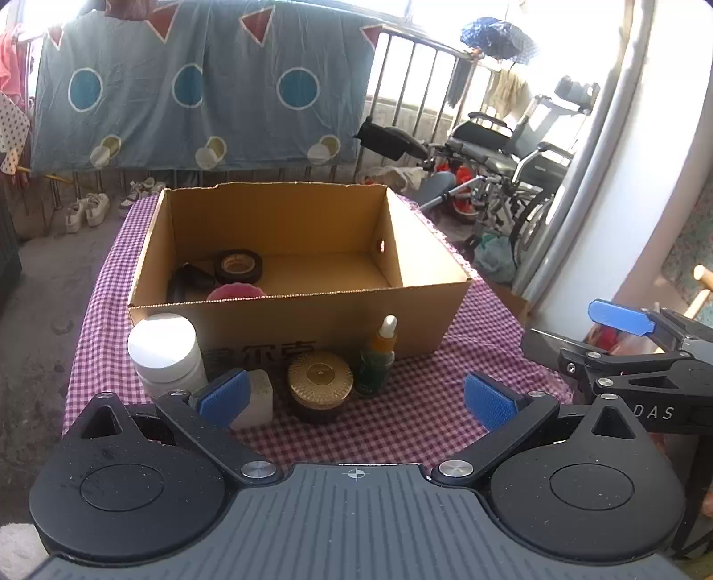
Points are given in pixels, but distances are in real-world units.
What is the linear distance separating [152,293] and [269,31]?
4.611 ft

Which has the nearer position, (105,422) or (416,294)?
(105,422)

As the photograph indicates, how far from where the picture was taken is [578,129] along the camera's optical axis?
1.156 metres

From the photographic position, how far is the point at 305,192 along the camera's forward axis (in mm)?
402

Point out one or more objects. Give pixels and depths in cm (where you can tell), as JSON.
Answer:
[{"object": "open brown cardboard box", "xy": [312, 321], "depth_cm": 26.1}, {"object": "purple-and-white checked tablecloth", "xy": [415, 415], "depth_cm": 30.1}, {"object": "small off-white block-shaped container", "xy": [256, 399]}, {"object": "round gold-lidded tin", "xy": [320, 379], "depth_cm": 26.4}, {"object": "white cylindrical plastic jar", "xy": [163, 350], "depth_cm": 18.2}, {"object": "pink round bowl", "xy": [234, 292]}]

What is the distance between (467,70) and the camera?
1484 millimetres

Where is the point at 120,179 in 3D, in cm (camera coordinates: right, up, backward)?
(-113.7, 55.0, -124.2)

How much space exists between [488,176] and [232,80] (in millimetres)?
1140

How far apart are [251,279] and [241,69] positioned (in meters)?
1.280

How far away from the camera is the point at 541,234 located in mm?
1152

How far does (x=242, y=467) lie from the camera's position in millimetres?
61

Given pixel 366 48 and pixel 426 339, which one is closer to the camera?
pixel 426 339

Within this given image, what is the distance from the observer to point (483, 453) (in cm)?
6.6

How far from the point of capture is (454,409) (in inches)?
12.33

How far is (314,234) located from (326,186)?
0.230ft

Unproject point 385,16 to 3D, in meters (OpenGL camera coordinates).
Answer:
(0.146, 1.432, -1.288)

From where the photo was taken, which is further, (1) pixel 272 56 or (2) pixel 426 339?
(1) pixel 272 56

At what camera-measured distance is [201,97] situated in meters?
1.163
